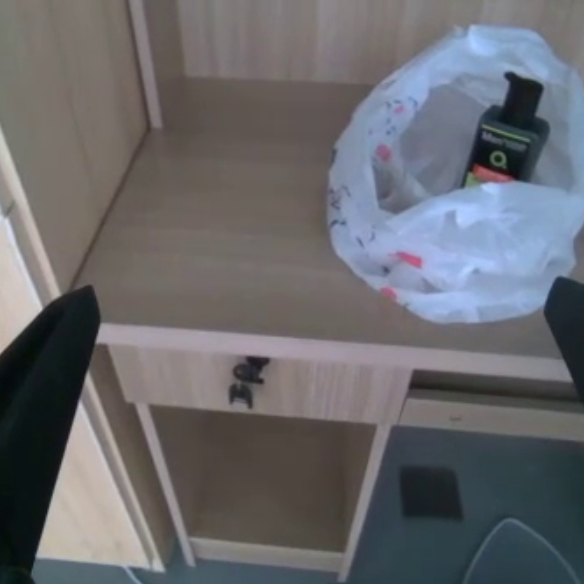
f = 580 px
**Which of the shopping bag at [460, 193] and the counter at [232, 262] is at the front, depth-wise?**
The shopping bag is closer.

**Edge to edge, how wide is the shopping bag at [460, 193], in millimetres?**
259mm wide.

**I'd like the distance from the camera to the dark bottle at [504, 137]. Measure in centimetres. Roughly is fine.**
The dark bottle at [504, 137] sits about 55cm away.

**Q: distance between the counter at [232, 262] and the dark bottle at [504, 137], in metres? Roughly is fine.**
About 0.28m apart.

